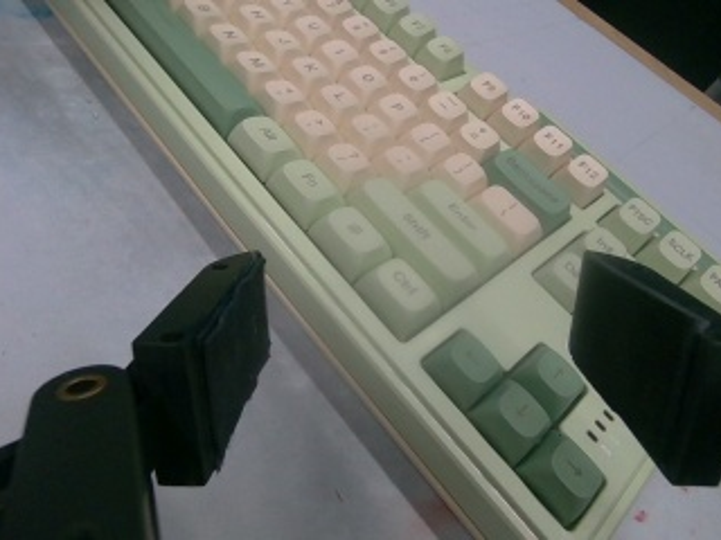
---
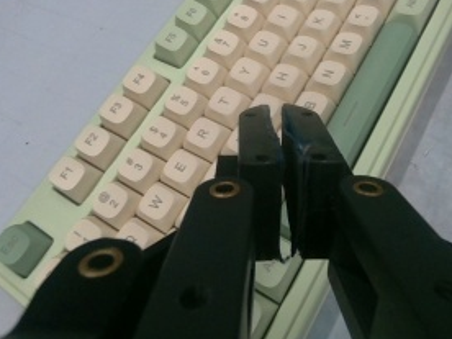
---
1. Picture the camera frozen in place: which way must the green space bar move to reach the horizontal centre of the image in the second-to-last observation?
right
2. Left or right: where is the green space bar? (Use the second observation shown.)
right
